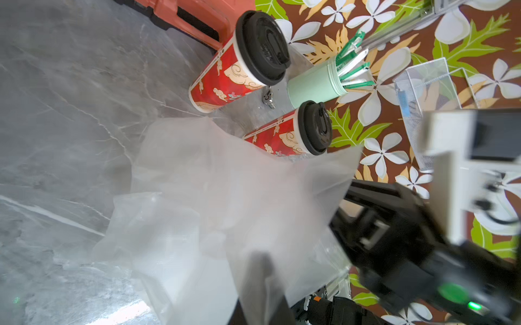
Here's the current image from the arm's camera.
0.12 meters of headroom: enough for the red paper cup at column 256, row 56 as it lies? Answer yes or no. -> no
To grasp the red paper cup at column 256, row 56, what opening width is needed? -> Around 0.079 meters across.
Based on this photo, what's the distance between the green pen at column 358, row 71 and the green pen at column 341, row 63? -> 0.102 meters
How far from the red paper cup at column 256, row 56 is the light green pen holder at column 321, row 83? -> Close to 0.351 meters.
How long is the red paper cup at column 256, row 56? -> I'd put the red paper cup at column 256, row 56 at 0.154 meters.
